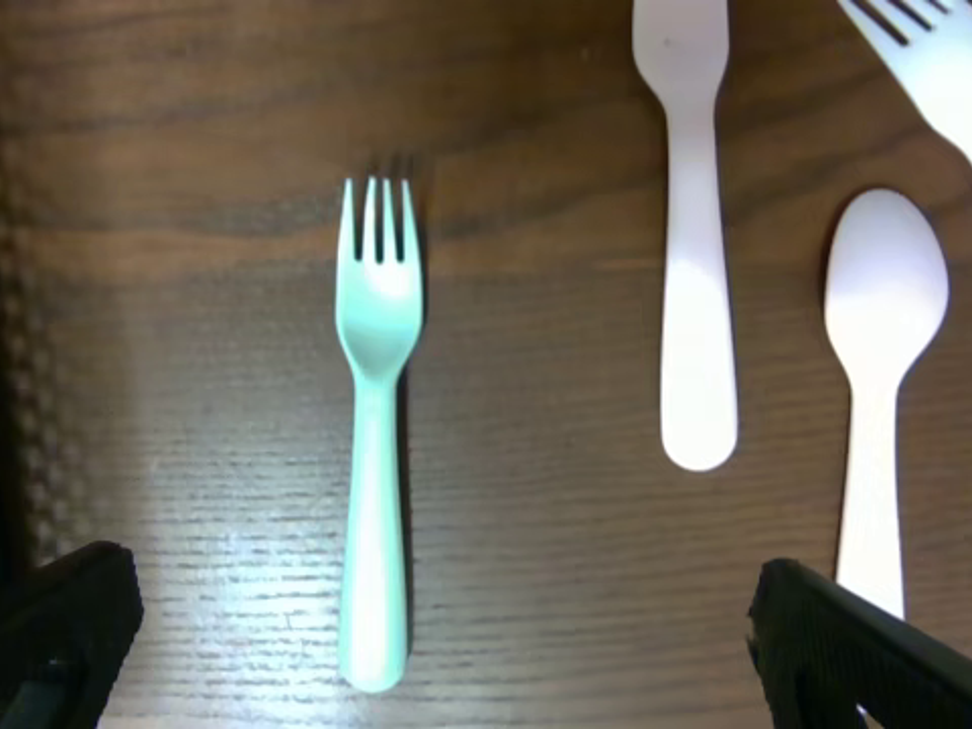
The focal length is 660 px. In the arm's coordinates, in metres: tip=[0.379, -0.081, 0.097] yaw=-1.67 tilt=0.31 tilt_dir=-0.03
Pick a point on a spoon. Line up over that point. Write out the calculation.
Spoon: pixel (887, 276)
Where the gripper would land: (448, 431)
Gap right in the image ≈ 0.128 m
Gap up in the image ≈ 0.050 m
Image right, in the arm's axes = (cos(yaw), sin(yaw)) = (cos(-1.67), sin(-1.67)) = (-0.099, -0.995)
Image up, in the arm's axes = (-sin(yaw), cos(yaw)) = (0.995, -0.099)
Move = gap right · image right + gap up · image up = 0.128 · (-0.099, -0.995) + 0.050 · (0.995, -0.099) = (0.037, -0.132) m
Goal = tip + move = (0.379, -0.081) + (0.037, -0.132) = (0.416, -0.213) m
Distance to move = √(0.037² + (-0.132)²) = 0.137 m
Lined up before moving (within 0.02 m)? 0.137 ≥ 0.02, so no
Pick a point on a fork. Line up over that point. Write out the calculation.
Fork: pixel (946, 57)
Where the gripper would land: (448, 431)
Gap right in the image ≈ 0.137 m
Gap up in the image ≈ 0.110 m
Image right, in the arm's axes = (cos(yaw), sin(yaw)) = (cos(-1.67), sin(-1.67)) = (-0.099, -0.995)
Image up, in the arm's axes = (-sin(yaw), cos(yaw)) = (0.995, -0.099)
Move = gap right · image right + gap up · image up = 0.137 · (-0.099, -0.995) + 0.110 · (0.995, -0.099) = (0.096, -0.147) m
Goal = tip + move = (0.379, -0.081) + (0.096, -0.147) = (0.475, -0.228) m
Distance to move = √(0.096² + (-0.147)²) = 0.176 m
Lined up before moving (within 0.02 m)? 0.176 ≥ 0.02, so no
